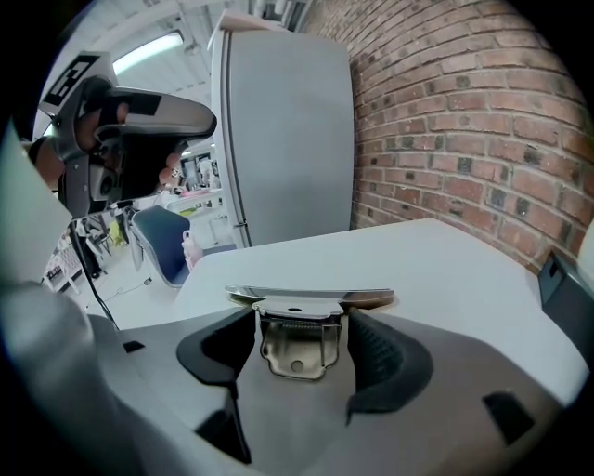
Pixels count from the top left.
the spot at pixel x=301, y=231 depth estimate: 65 centimeters.
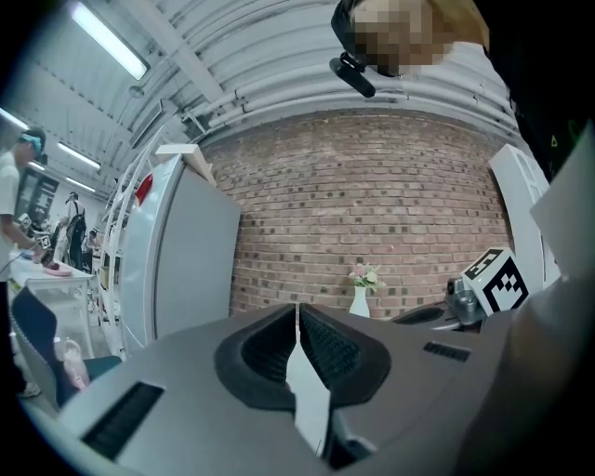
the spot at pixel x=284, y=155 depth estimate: 109 centimeters.
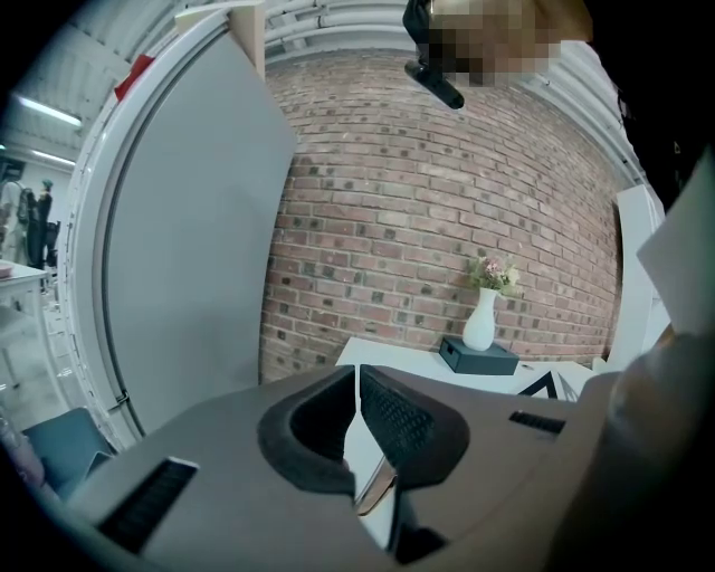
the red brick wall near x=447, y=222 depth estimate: 58 centimeters.
